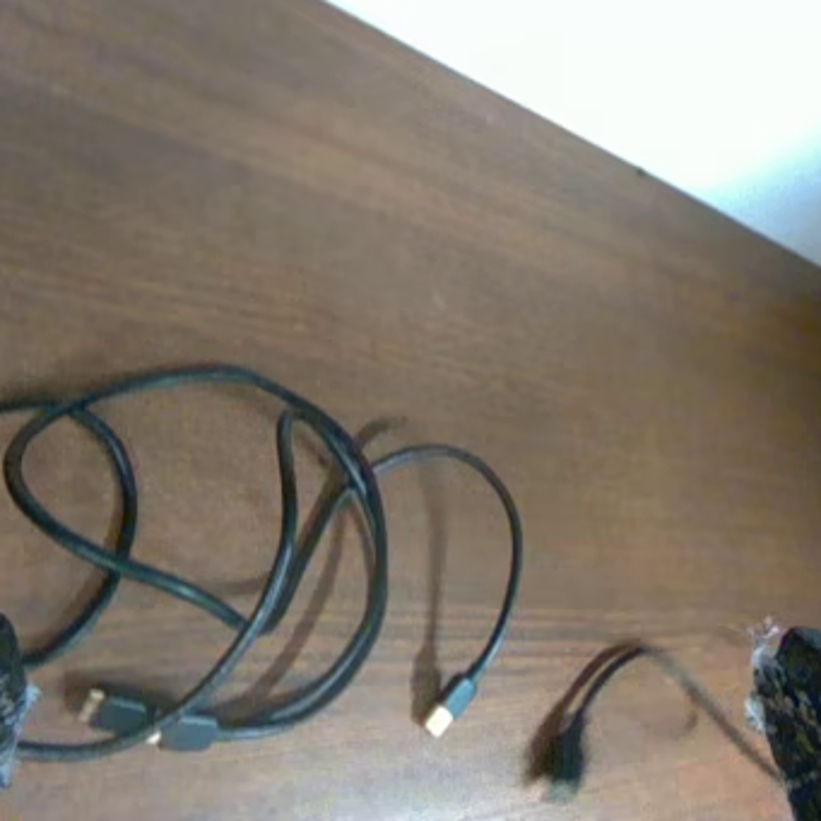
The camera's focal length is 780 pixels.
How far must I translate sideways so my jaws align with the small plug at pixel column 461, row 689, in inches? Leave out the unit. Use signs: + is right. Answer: +1.0
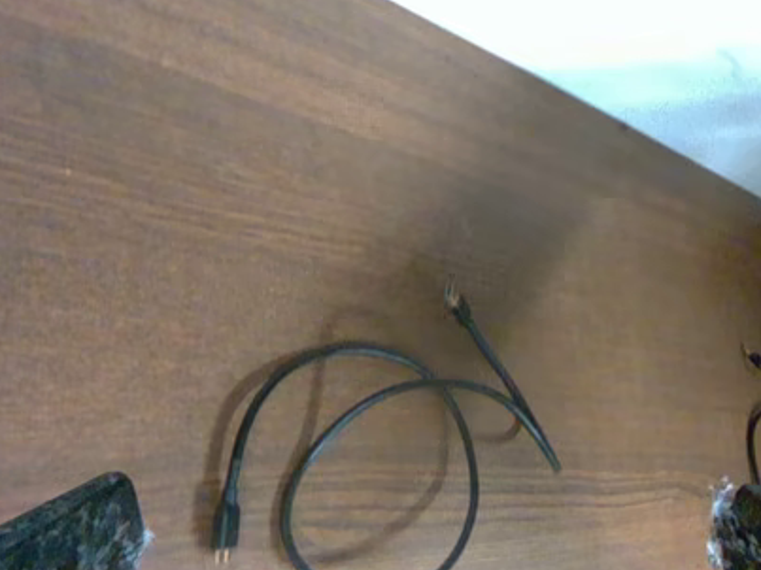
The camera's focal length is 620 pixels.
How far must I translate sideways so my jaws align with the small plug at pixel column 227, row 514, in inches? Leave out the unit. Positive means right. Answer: -4.3
